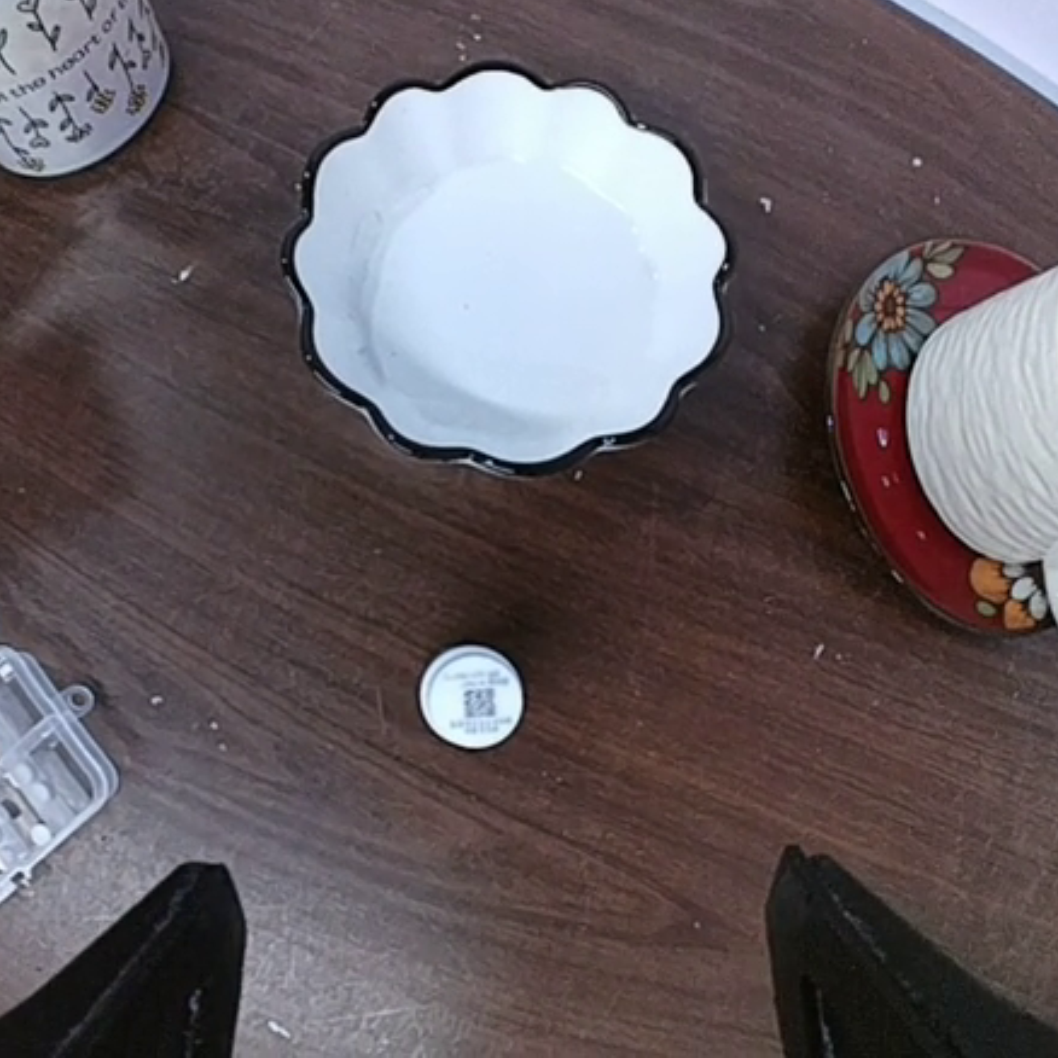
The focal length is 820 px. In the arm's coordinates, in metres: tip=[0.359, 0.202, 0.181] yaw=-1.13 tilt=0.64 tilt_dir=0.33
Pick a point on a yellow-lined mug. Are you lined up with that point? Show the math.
Yellow-lined mug: at (10, 1)
Spot straight below the gripper: (466, 756)
Error right in the image ≈ -0.138 m
Error up in the image ≈ 0.214 m
Image right, in the arm's axes = (cos(yaw), sin(yaw)) = (cos(-1.13), sin(-1.13)) = (0.427, -0.904)
Image up, in the arm's axes = (-sin(yaw), cos(yaw)) = (0.904, 0.427)
Move = error right · image right + error up · image up = -0.138 · (0.427, -0.904) + 0.214 · (0.904, 0.427) = (0.135, 0.216) m
New position = tip + move = (0.359, 0.202) + (0.135, 0.216) = (0.494, 0.418) m
Length of the move = √(0.135² + 0.216²) = 0.255 m
Lined up (within 0.02 m)? 0.255 ≥ 0.02, so no
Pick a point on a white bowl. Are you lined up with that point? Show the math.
White bowl: at (506, 259)
Spot straight below the gripper: (466, 756)
Error right in the image ≈ 0.015 m
Error up in the image ≈ 0.166 m
Image right, in the arm's axes = (cos(yaw), sin(yaw)) = (cos(-1.13), sin(-1.13)) = (0.427, -0.904)
Image up, in the arm's axes = (-sin(yaw), cos(yaw)) = (0.904, 0.427)
Move = error right · image right + error up · image up = 0.015 · (0.427, -0.904) + 0.166 · (0.904, 0.427) = (0.156, 0.057) m
New position = tip + move = (0.359, 0.202) + (0.156, 0.057) = (0.515, 0.259) m
Length of the move = √(0.156² + 0.057²) = 0.166 m
Lined up (within 0.02 m)? 0.166 ≥ 0.02, so no
